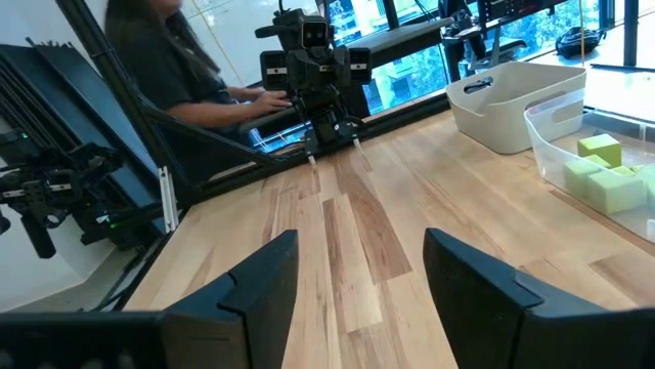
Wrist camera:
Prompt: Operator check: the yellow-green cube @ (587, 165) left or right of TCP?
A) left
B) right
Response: B

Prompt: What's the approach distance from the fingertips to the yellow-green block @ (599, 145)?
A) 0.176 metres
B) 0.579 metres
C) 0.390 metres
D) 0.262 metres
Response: D

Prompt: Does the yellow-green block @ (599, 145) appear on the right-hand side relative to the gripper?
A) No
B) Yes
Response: B

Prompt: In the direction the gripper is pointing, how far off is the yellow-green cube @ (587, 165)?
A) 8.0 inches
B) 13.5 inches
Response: A

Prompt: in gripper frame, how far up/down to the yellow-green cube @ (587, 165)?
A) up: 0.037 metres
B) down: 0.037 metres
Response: B

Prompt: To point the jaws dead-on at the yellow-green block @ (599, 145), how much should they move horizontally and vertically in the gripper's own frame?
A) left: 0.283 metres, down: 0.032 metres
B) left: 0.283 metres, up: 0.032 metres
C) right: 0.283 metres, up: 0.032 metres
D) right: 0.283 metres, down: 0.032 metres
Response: D

